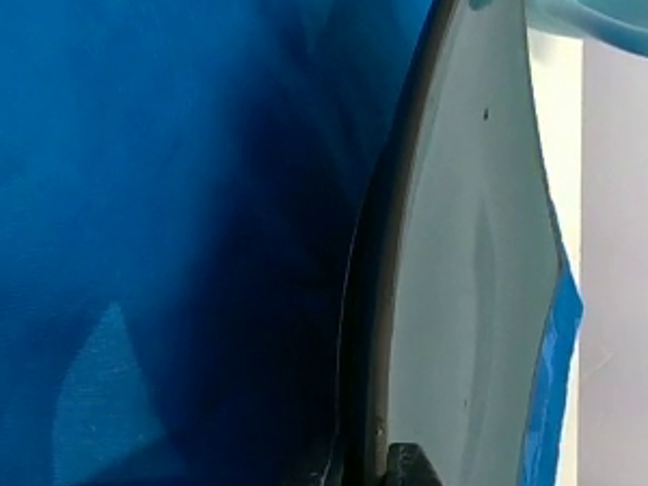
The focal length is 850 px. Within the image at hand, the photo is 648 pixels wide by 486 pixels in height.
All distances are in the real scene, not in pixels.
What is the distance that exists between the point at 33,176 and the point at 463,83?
0.096 metres

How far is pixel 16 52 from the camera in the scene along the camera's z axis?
4.74 inches

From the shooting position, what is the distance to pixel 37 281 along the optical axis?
121 mm

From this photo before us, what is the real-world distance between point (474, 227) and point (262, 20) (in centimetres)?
6.9

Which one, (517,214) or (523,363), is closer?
(517,214)

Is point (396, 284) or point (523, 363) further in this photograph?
point (523, 363)

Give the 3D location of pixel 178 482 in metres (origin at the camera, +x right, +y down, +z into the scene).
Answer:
(-0.026, 0.043, 0.148)

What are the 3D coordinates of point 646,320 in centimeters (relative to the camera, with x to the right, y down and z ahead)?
(25.5, 6.0, 64.7)

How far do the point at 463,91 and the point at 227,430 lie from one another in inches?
3.41

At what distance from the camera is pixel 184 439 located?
0.151 metres

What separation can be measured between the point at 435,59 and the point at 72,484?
9.6cm

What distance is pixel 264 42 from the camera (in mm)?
182

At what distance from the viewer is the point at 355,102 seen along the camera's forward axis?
0.225 meters

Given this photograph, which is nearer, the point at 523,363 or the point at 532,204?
the point at 532,204

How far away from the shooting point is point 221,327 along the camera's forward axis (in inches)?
6.43

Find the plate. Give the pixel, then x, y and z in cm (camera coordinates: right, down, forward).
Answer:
(454, 327), at (3.2, 2.0, 20.3)

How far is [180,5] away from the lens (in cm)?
15.6

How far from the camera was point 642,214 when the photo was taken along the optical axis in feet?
2.114
